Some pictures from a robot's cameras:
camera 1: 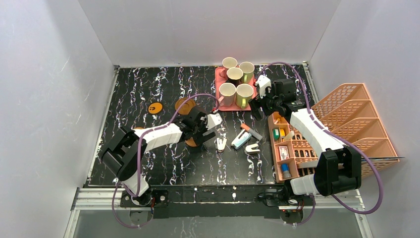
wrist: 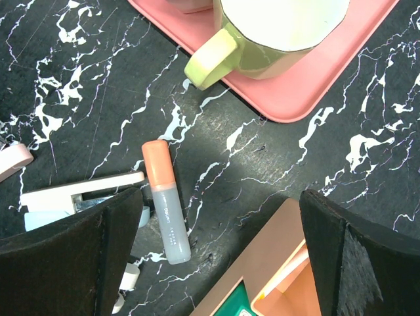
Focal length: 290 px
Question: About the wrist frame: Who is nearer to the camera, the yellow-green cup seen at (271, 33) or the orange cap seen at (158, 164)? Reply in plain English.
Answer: The yellow-green cup sits closer.

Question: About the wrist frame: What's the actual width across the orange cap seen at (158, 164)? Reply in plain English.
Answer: Just about 2.4 centimeters.

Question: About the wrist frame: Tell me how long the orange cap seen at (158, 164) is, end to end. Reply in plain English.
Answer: Looks like 4.0 centimeters.

